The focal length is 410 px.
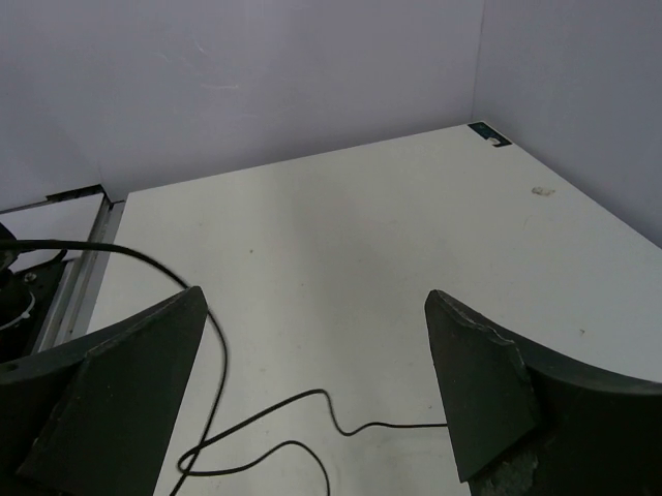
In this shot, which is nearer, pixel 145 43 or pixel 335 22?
pixel 145 43

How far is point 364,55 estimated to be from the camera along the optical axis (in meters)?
0.718

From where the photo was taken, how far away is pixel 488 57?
2.428 feet

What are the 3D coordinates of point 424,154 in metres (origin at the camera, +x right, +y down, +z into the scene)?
(0.169, -0.181, 0.734)

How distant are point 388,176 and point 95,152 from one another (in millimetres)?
517

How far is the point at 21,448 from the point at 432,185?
0.643 m

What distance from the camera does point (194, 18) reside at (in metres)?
0.625

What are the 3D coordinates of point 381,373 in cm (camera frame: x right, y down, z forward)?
(4.9, 11.8, 40.1)

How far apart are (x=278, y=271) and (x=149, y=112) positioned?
395mm

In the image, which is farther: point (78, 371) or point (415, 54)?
point (415, 54)

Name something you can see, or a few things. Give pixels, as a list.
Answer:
- cord (308, 394)

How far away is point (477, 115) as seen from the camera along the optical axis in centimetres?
82.2

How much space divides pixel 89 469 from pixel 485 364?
0.088 meters

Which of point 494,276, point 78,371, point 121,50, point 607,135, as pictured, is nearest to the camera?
point 78,371

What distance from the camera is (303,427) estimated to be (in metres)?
0.366

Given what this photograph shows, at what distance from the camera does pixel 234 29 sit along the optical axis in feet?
2.122

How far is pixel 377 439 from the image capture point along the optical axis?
35.0 centimetres

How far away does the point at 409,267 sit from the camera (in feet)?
1.685
